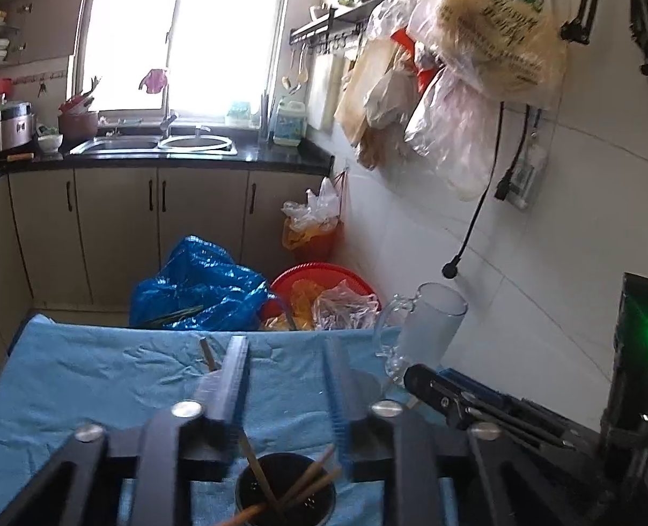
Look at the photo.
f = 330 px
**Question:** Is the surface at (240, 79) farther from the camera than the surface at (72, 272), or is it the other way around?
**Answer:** The surface at (240, 79) is deeper.

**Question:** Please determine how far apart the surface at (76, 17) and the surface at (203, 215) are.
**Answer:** Somewhere around 1.39 m.

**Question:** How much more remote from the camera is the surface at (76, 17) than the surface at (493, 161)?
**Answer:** Something like 0.43 m.

